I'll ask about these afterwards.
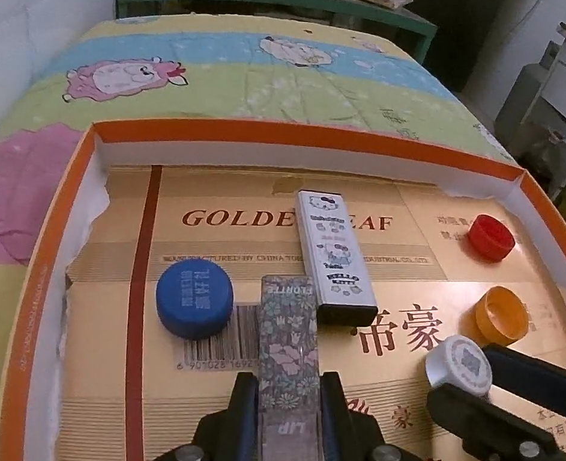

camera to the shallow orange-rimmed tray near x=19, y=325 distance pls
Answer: 9 cm.
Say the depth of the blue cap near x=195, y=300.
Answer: 13 cm.
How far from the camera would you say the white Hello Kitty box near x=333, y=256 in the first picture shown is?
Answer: 15 cm.
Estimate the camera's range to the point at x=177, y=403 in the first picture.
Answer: 11 cm.
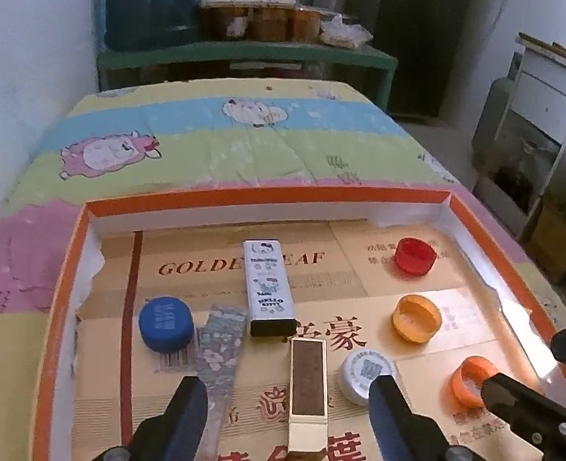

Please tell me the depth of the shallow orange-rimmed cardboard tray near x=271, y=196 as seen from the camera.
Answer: 27 cm.
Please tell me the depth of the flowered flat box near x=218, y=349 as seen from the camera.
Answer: 17 cm.
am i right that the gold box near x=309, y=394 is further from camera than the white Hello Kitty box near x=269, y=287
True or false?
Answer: False.
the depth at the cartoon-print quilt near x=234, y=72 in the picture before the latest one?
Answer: 33 cm.
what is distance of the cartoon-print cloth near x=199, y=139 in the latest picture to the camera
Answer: 40 cm.
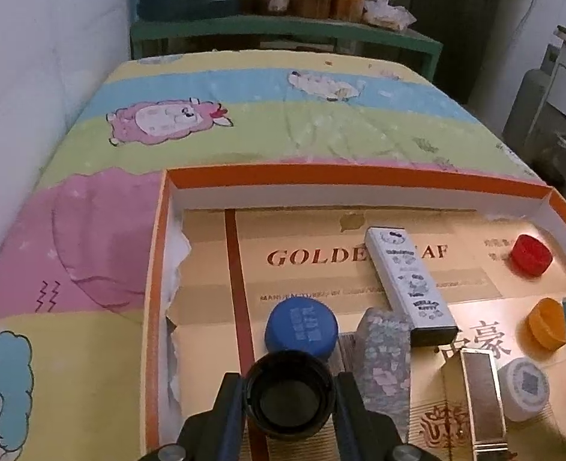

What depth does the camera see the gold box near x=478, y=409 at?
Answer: 12 cm.
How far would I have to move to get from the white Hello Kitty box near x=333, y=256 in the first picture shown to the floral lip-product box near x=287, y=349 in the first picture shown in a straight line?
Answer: 5 cm.
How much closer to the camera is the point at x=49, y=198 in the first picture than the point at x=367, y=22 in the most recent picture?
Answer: 71 cm.
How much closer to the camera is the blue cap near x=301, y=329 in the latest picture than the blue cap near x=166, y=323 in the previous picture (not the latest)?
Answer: 4 cm.
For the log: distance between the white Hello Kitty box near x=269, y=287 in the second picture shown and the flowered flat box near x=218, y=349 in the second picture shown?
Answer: 5 cm.
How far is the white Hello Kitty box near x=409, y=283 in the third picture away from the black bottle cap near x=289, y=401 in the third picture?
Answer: 8 cm.
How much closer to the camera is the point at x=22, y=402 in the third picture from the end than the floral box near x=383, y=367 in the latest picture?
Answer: 4 cm.
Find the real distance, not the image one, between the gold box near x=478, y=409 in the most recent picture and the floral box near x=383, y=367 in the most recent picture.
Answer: 4 cm.
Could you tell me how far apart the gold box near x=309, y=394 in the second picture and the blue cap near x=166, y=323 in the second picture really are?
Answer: 8 cm.
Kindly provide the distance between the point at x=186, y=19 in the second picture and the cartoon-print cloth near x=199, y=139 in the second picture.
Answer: 64 cm.
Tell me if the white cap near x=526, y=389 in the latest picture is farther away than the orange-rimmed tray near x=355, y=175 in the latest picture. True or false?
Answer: False.
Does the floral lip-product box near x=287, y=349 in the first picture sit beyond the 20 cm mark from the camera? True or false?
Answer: False.
